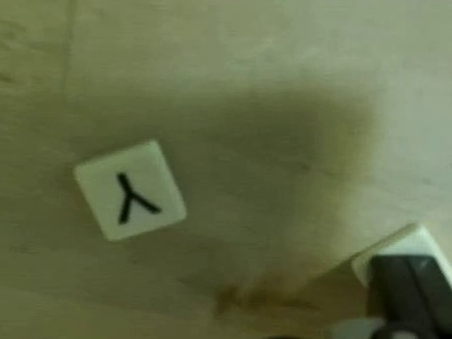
> how wide the small pale tile at (126, 182) is? Measure in cm. No need to be exact.
Approximately 2 centimetres.
> what is distance of the small pale tile at (126, 182) to the camera
Measure in cm. No need to be exact.
Approximately 16 centimetres.
